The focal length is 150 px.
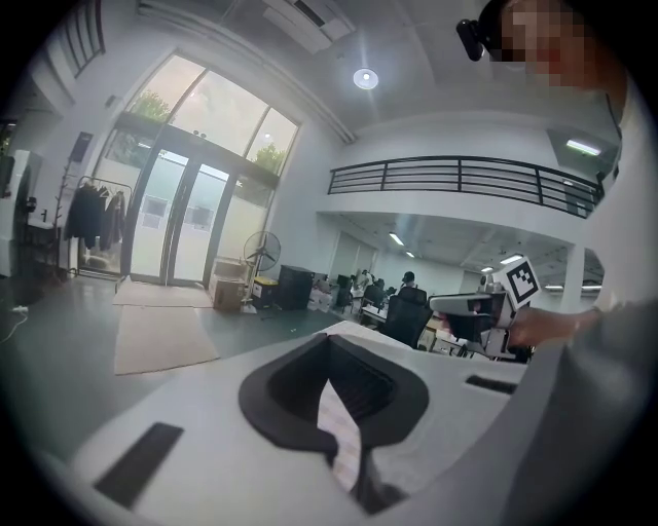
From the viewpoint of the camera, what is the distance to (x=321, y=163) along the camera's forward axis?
150.30 inches

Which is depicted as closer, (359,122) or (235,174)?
(235,174)

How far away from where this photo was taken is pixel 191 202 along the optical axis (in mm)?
2143

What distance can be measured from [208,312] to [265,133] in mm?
3768

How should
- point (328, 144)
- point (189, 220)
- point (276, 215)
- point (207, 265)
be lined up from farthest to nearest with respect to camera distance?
point (328, 144) > point (276, 215) > point (207, 265) > point (189, 220)

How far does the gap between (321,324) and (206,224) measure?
2.906 metres

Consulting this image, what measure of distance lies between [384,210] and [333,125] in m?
2.961

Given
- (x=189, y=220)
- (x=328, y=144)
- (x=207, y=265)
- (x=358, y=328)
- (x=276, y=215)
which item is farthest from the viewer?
(x=328, y=144)

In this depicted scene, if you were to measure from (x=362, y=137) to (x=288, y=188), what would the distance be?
9.141 feet

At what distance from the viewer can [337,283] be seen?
17.226 ft

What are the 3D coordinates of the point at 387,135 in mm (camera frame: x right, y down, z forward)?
(1625, -3208, 3222)

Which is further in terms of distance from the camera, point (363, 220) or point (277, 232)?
point (363, 220)

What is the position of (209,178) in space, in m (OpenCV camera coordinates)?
(-2.127, -1.474, 2.262)

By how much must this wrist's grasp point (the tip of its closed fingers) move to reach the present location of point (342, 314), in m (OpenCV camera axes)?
(0.496, 1.531, 3.998)

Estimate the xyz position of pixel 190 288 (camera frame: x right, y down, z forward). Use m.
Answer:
(-2.513, 0.570, 2.332)

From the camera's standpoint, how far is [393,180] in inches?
114.69

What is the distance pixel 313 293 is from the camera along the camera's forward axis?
346.8cm

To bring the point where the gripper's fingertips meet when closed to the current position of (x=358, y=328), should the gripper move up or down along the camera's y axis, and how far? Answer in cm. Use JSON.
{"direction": "down", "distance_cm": 51.8}

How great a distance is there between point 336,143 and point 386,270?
5.417 m

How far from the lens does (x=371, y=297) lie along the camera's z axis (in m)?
4.135

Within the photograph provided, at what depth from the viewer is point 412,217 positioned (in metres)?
2.523

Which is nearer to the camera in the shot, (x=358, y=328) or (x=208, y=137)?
(x=358, y=328)

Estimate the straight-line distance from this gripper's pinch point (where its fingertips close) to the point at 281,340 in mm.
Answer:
2229

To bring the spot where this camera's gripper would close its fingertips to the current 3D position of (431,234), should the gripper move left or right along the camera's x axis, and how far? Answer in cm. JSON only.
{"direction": "right", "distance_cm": 279.3}

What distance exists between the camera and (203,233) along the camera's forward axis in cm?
241.5

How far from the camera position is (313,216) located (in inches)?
156.87

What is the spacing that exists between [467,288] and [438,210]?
195.72 inches
